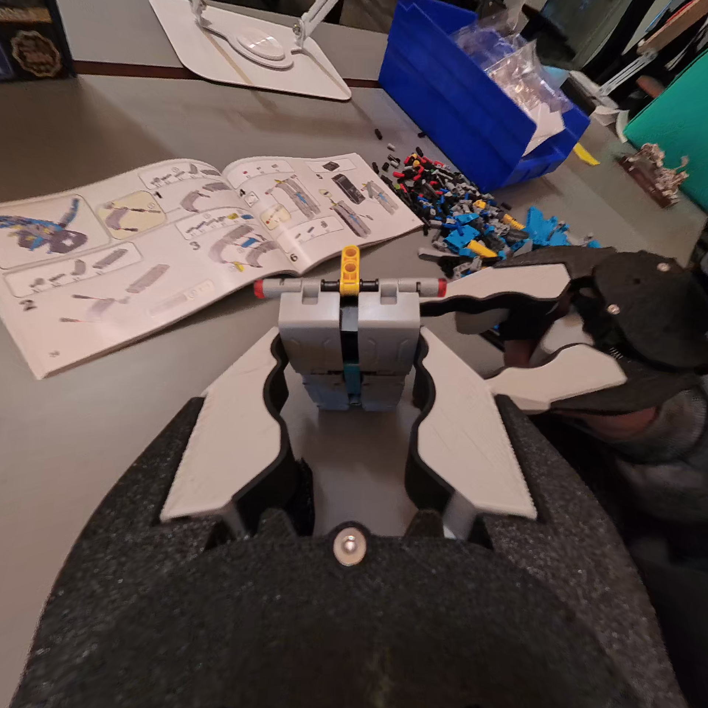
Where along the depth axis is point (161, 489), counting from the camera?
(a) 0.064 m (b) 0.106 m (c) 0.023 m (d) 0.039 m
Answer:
a
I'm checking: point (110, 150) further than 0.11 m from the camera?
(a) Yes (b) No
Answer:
a
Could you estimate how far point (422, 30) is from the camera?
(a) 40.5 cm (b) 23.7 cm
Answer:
a
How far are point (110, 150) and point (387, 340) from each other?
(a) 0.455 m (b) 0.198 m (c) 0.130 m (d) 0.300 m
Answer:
d
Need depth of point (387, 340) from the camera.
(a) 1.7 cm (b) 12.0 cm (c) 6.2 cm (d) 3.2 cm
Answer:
b
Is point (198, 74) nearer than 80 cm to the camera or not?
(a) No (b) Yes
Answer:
b
